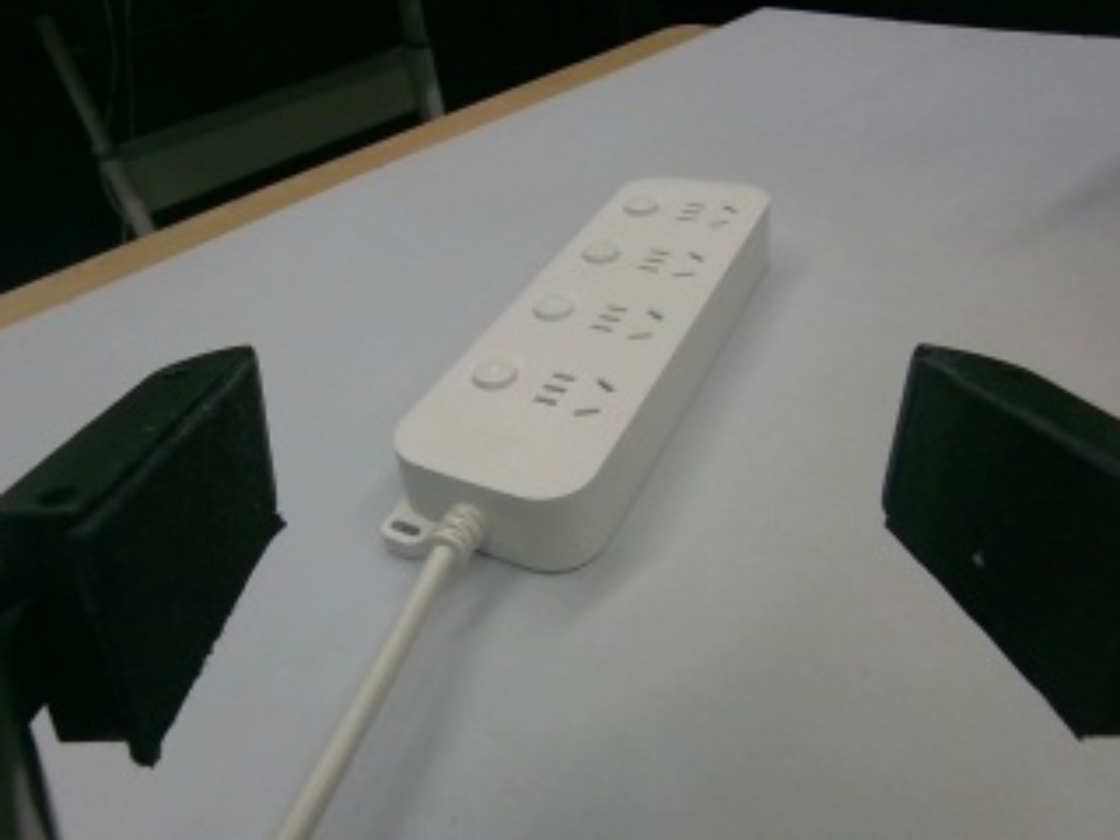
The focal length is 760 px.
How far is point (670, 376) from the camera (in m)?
0.26
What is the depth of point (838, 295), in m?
0.32
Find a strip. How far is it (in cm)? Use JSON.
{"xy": [596, 351], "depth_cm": 26.0}
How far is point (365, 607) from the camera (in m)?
0.23
